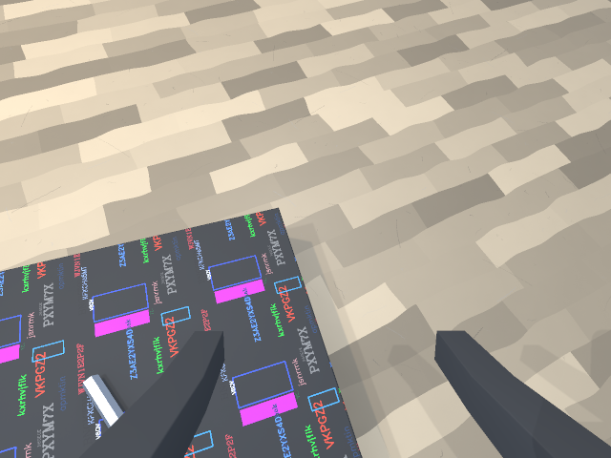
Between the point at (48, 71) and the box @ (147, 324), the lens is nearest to the box @ (147, 324).
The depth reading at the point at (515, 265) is three hundred eleven millimetres.
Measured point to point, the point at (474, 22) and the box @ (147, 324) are five hundred fourteen millimetres apart.
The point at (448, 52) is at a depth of four hundred forty-five millimetres.
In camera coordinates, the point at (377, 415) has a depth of two hundred forty-nine millimetres.
